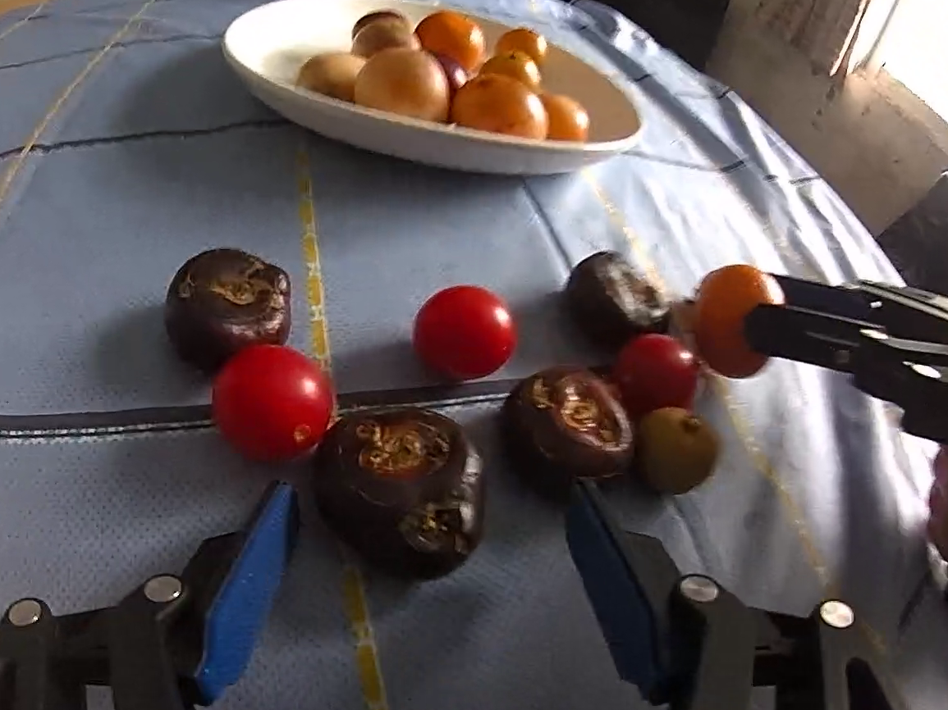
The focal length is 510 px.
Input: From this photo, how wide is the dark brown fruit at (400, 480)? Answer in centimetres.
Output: Looks like 4.0 cm.
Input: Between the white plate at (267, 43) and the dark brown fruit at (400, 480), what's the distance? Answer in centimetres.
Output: Approximately 28.7 cm.
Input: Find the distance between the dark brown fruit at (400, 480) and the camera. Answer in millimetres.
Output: It's 114 mm away.
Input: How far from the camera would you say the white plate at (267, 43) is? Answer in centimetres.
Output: Estimated at 25.9 cm.
